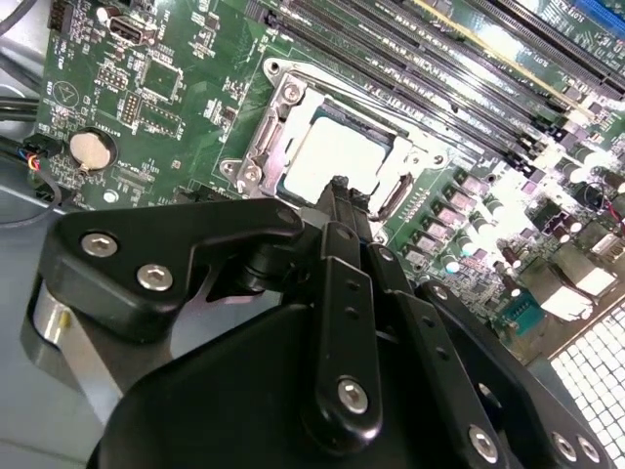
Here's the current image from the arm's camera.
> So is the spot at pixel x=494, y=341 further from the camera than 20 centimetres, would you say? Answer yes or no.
No
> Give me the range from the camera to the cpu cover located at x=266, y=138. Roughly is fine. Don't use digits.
Nineteen centimetres
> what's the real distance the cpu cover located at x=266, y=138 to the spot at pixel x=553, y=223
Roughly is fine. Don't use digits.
Sixteen centimetres
